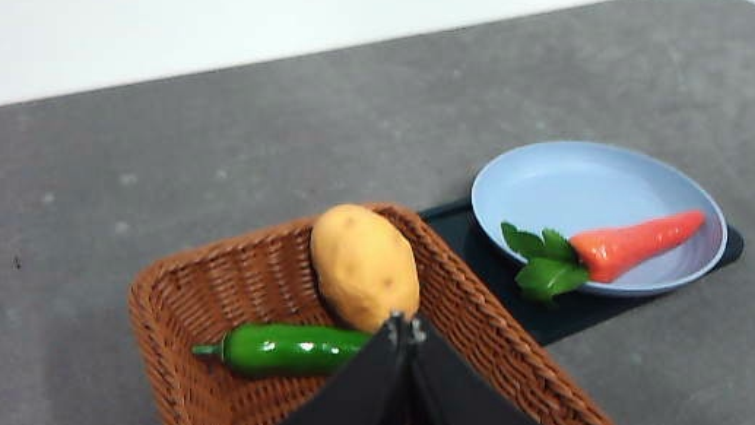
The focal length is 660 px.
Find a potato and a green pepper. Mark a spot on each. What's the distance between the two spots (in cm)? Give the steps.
Potato: at (361, 256), depth ≈ 40.7 cm
Green pepper: at (254, 348), depth ≈ 39.0 cm
Gap in the image plane ≈ 8.1 cm
Depth gap = 40.7 - 39.0 = 1.7 cm
Total distance = √(gap in the image plane² + depth gap²) = √(8.1² + 1.7²) = 8.3 cm
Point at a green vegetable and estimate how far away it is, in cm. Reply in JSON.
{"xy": [552, 270], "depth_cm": 47.2}
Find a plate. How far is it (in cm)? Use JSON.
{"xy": [568, 187], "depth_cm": 60.7}
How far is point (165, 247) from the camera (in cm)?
52.0
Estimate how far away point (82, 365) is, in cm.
42.3
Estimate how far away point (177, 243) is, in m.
0.525
